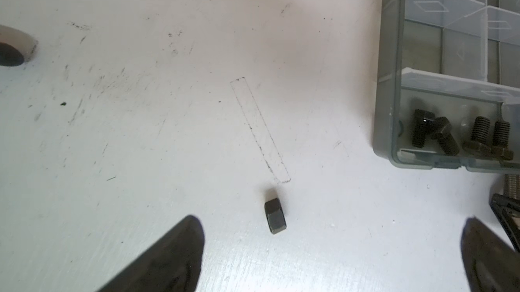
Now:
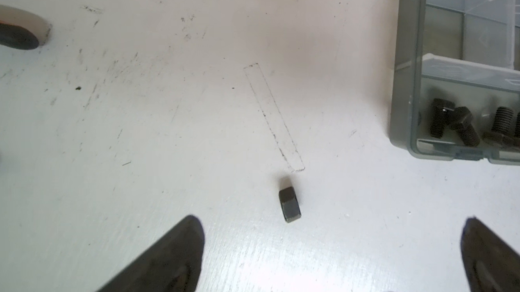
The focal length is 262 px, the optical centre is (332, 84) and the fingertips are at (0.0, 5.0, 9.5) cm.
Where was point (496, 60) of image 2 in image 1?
[471, 73]
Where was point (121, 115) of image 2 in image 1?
[107, 130]
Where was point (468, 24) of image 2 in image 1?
[446, 38]
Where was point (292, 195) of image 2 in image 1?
[278, 206]
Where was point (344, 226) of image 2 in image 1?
[329, 236]
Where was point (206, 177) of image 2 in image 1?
[192, 191]
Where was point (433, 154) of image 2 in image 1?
[414, 163]
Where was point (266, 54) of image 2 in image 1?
[253, 68]
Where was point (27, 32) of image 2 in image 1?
[12, 49]
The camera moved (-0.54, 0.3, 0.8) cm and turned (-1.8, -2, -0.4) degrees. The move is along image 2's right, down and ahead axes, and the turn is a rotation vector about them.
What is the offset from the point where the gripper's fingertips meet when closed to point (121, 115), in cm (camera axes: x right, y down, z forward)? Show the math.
Match in image 1: (107, 130)
Lens distortion: small
Without the rotation = (107, 130) rotated by (1.8, 2, 0.4) degrees = (123, 119)
Disparity in y = 119 - 115 = 4 px, too small to triangulate
Depth: about 18.7 cm
Right of the camera = (x - centre x) * depth / focal length = (121 - 332) * 18.7 / 262 = -15.1 cm
Down from the camera = (y - centre y) * depth / focal length = (115 - 84) * 18.7 / 262 = 2.2 cm
From the fingertips = (right, down, depth) - fingertips = (-15.1, 2.2, 18.7) - (0.0, 5.0, 9.5) = (-15.1, -2.8, 9.2) cm
Between the fingers? no
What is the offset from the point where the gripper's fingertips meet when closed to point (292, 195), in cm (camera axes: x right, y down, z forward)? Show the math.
Match in image 1: (278, 206)
Lens distortion: small
Without the rotation = (278, 206) rotated by (1.8, 2, 0.4) degrees = (287, 195)
Disparity in x = 287 - 292 = -5 px, too small to triangulate
Depth: about 19.5 cm
Right of the camera: about -3.0 cm
Down from the camera: about 7.7 cm
From the fingertips = (right, down, depth) - fingertips = (-3.0, 7.7, 19.5) - (0.0, 5.0, 9.5) = (-3.0, 2.7, 10.0) cm
Between the fingers? no
